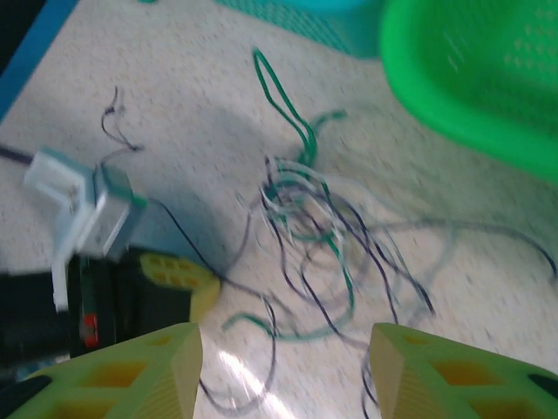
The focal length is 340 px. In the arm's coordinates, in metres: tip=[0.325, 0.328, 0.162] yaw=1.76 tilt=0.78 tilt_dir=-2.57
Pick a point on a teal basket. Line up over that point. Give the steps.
Teal basket: at (345, 25)
Going straight down, the gripper lands at: (363, 316)
Offset right in the picture ≈ 0.012 m (measured in the arm's xy plane; from this camera angle, the point appears left of the landing spot)
Offset up in the picture ≈ 0.165 m
Picture right, in the arm's axes = (cos(yaw), sin(yaw)) = (cos(1.76), sin(1.76)) = (-0.188, 0.982)
Picture up, in the arm's axes = (-sin(yaw), cos(yaw)) = (-0.982, -0.188)
Move = offset right × picture right + offset up × picture up = 0.012 × (-0.188, 0.982) + 0.165 × (-0.982, -0.188) = (-0.164, -0.019) m
New position = tip + move = (0.325, 0.328) + (-0.164, -0.019) = (0.161, 0.309) m
Length of the move = √((-0.164)² + (-0.019)²) = 0.165 m
Lined up already (within 0.02 m)? 0.165 ≥ 0.02, so no
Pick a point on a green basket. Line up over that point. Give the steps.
Green basket: at (472, 65)
Going straight down, the gripper lands at: (363, 316)
Offset right in the picture ≈ 0.084 m
Offset up in the picture ≈ 0.160 m
Picture right, in the arm's axes = (cos(yaw), sin(yaw)) = (cos(1.76), sin(1.76)) = (-0.188, 0.982)
Picture up, in the arm's axes = (-sin(yaw), cos(yaw)) = (-0.982, -0.188)
Move = offset right × picture right + offset up × picture up = 0.084 × (-0.188, 0.982) + 0.160 × (-0.982, -0.188) = (-0.173, 0.052) m
New position = tip + move = (0.325, 0.328) + (-0.173, 0.052) = (0.152, 0.380) m
Length of the move = √((-0.173)² + 0.052²) = 0.181 m
Lined up already (within 0.02 m)? 0.181 ≥ 0.02, so no
